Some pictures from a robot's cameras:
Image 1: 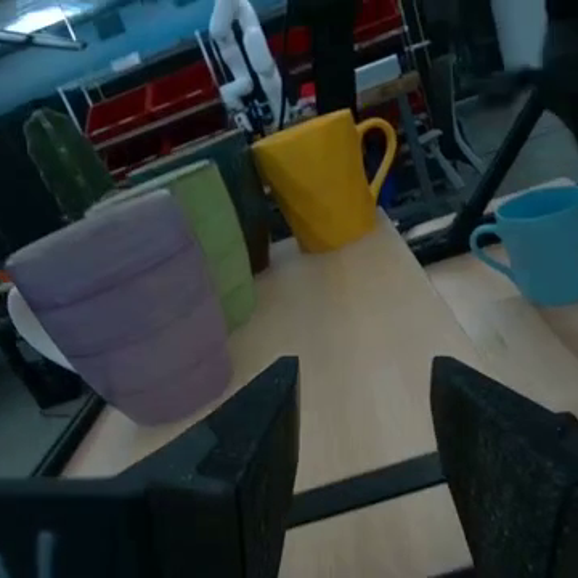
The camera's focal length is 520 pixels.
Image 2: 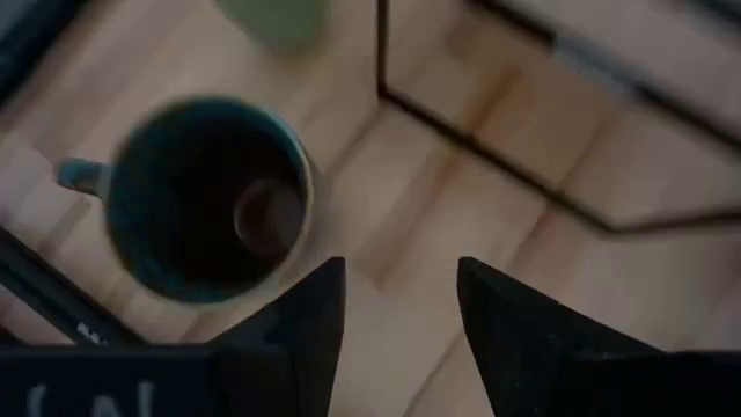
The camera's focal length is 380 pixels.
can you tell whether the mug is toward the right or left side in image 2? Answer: Left
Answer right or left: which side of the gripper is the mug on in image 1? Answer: Right
